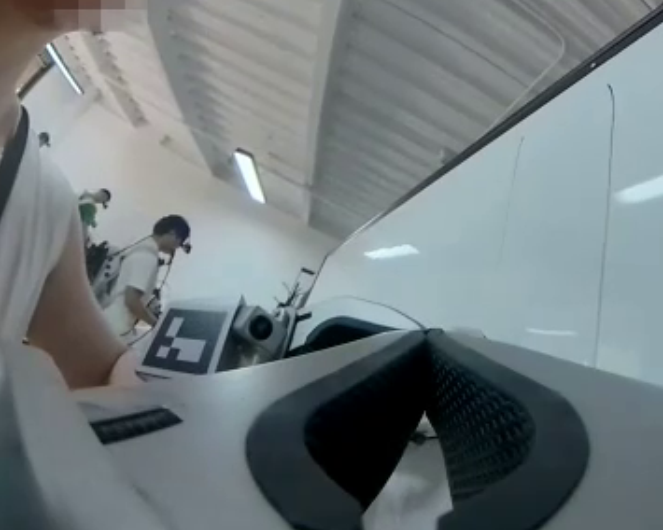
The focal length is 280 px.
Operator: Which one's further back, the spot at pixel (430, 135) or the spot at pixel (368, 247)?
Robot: The spot at pixel (430, 135)
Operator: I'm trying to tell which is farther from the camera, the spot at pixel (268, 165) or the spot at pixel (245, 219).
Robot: The spot at pixel (245, 219)
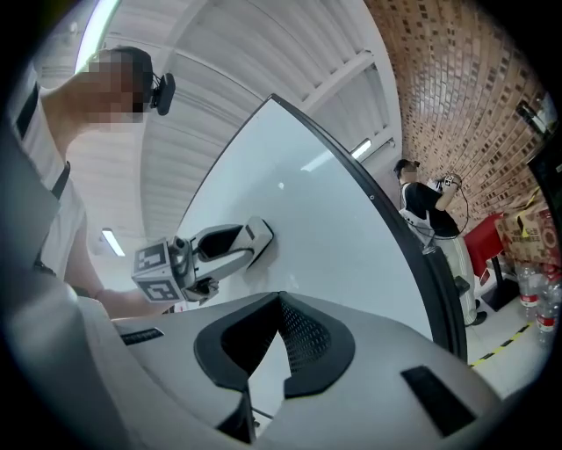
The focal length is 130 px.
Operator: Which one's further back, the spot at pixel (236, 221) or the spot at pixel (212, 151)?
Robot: The spot at pixel (212, 151)
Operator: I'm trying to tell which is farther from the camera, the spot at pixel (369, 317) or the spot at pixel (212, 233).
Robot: The spot at pixel (212, 233)
